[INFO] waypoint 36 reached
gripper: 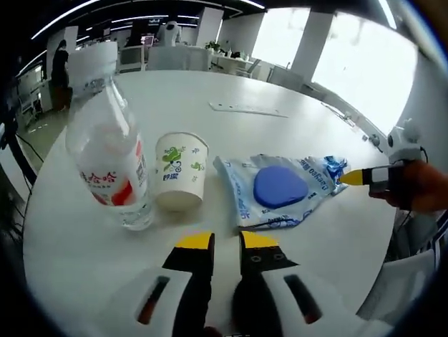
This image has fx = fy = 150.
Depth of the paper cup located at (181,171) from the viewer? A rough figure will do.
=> 15 cm
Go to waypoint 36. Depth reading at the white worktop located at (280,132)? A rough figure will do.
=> 39 cm
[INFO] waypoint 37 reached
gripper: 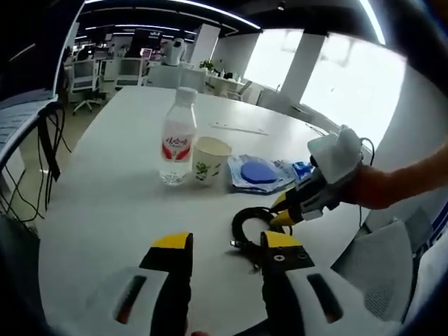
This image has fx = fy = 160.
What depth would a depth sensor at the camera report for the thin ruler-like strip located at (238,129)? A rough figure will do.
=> 64 cm
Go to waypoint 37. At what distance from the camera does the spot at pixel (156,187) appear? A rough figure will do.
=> 27 cm
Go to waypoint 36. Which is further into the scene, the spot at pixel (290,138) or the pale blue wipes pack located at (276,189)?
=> the spot at pixel (290,138)
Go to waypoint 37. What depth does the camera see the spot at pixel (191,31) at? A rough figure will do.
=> 423 cm
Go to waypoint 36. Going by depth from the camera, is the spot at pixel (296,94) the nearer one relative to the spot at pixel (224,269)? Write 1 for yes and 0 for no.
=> 0
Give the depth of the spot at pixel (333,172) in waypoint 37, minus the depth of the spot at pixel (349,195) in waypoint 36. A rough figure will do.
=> -10 cm
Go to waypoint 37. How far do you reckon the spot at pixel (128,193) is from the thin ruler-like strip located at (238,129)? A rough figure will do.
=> 51 cm
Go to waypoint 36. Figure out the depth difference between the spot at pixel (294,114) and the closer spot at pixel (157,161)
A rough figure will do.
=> 38 cm
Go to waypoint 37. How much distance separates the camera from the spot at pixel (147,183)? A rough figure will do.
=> 27 cm
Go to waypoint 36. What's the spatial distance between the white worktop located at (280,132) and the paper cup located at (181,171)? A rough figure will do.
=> 33 cm
